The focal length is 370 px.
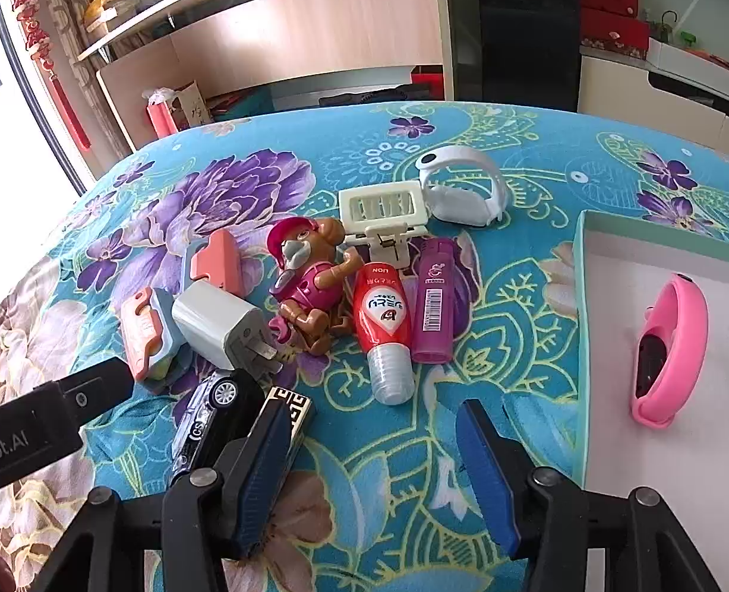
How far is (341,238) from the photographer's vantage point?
20.1 centimetres

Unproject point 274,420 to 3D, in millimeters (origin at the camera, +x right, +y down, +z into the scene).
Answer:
(-27, 37, 101)

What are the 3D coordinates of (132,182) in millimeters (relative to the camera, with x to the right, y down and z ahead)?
(-296, -149, 383)

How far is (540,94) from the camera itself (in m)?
0.972

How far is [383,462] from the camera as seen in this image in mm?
139

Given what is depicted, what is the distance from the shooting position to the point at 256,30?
45.03 inches

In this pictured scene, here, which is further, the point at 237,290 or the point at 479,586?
the point at 237,290

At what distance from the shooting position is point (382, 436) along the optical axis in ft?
0.482

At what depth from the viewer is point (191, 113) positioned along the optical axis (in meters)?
1.176

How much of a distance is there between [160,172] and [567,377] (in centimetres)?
45.7

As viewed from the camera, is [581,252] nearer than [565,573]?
No

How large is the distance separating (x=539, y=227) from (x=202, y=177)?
0.315m

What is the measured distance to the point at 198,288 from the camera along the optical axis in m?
0.168

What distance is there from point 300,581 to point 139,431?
4.58 inches

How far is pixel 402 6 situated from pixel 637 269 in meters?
1.302

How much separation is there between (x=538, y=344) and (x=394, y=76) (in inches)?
60.35

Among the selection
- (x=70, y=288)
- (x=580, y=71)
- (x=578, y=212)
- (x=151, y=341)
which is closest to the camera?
(x=151, y=341)

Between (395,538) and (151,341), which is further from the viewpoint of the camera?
(151,341)

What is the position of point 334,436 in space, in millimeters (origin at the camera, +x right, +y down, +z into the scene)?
(-13, 61, 151)

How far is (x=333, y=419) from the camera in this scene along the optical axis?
0.513 ft

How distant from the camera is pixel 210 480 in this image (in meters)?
0.071

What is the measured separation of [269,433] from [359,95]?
1.311 m

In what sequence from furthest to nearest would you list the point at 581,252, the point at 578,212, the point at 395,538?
the point at 578,212, the point at 581,252, the point at 395,538
